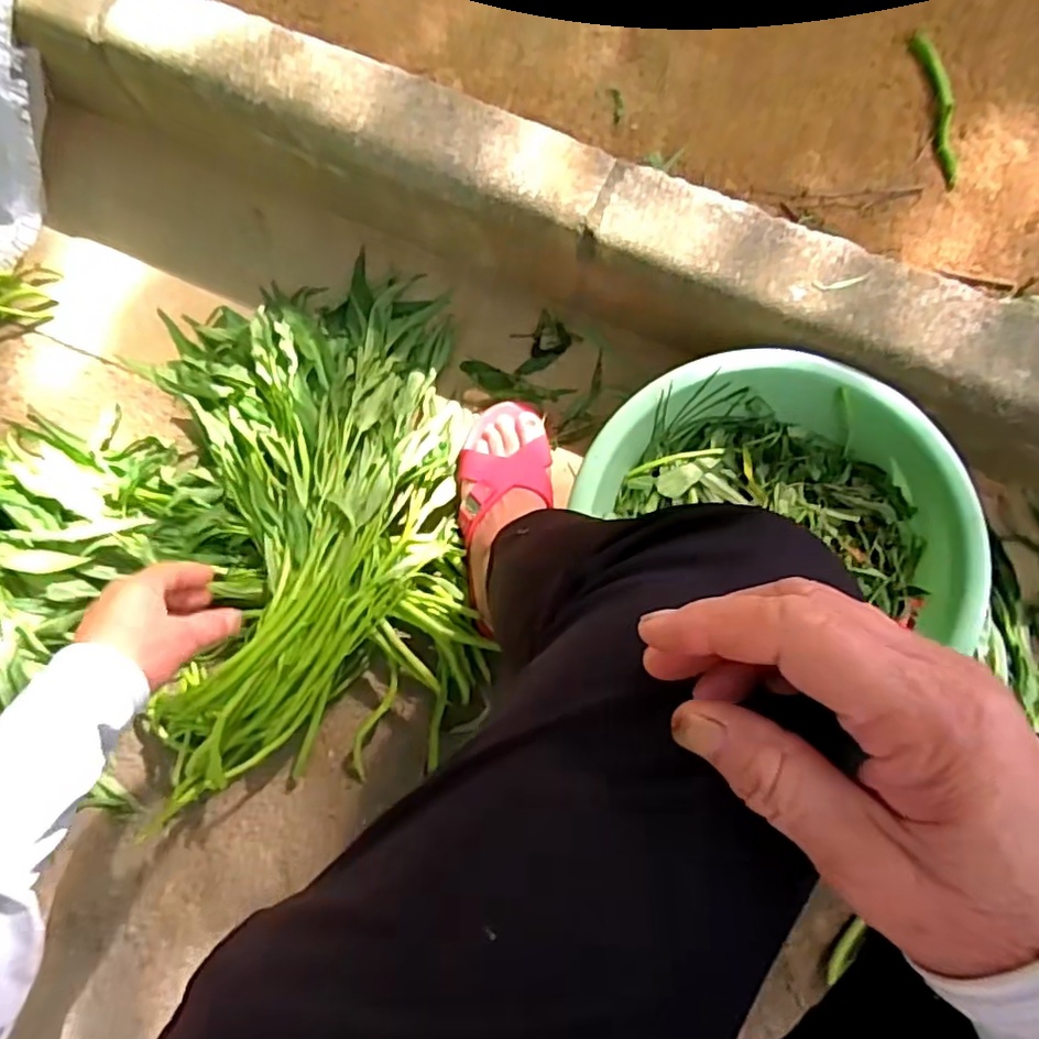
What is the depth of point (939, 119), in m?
0.662
